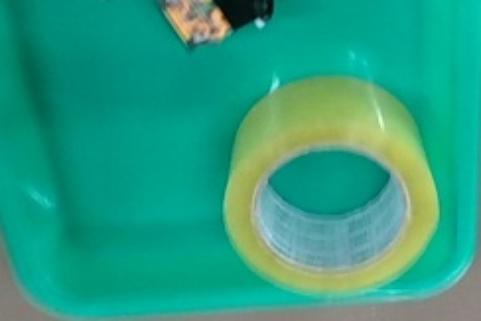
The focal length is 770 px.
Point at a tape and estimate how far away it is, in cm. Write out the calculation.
Location: (351, 253)
Opposite edges: (332, 77), (332, 292)
Apparent span = 292 - 77 = 215 px
Real span ≈ 11.8 cm
Depth = focal length * real span / apparent span = 770 * 11.8 / 215 = 42.3 cm
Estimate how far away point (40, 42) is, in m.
0.398
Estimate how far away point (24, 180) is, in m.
0.420
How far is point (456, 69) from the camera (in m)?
0.392
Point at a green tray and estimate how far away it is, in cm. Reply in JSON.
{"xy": [101, 127], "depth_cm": 42.4}
